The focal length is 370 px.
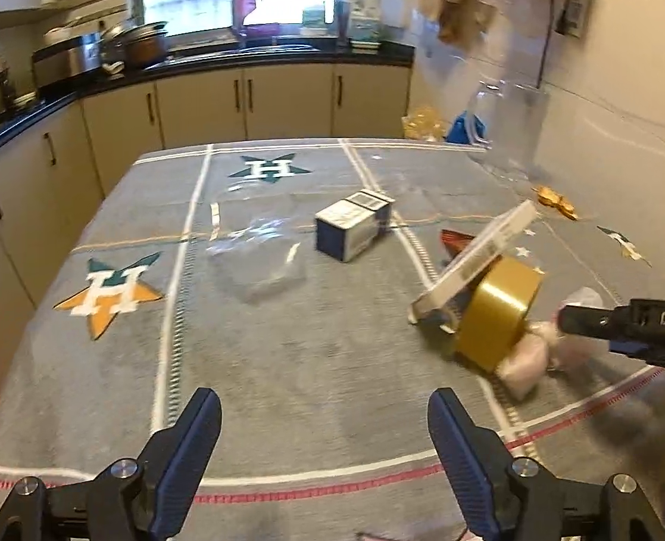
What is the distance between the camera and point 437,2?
2.842 feet

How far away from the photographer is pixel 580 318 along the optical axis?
0.197 m

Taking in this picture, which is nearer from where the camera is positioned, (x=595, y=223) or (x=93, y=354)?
(x=93, y=354)

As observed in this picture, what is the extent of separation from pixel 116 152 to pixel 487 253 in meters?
1.628

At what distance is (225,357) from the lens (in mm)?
224

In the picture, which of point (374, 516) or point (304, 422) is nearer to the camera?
point (374, 516)

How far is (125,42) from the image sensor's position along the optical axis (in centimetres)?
132.3

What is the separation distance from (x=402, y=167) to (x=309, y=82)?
1083 mm

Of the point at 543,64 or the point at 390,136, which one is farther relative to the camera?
the point at 390,136

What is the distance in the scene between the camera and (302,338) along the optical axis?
0.797 feet

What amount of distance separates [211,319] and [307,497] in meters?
0.143

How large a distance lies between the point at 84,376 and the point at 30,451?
67 millimetres

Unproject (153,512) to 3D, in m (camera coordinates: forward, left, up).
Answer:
(0.057, 0.037, -0.050)

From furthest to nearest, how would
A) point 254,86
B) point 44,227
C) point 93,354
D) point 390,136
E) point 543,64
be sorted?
point 390,136 → point 254,86 → point 44,227 → point 543,64 → point 93,354

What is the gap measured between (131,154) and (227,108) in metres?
0.476

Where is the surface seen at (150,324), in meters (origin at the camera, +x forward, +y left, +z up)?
(0.242, 0.133, -0.038)

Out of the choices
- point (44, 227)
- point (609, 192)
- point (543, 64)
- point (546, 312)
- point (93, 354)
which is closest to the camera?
point (93, 354)

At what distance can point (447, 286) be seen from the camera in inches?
8.66

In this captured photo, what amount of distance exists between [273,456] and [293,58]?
58.21 inches

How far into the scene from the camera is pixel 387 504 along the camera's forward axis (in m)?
0.155

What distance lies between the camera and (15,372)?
0.611 ft

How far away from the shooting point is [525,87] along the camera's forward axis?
0.437 meters

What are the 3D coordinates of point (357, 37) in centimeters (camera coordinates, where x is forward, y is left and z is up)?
(161.1, -13.3, 120.7)
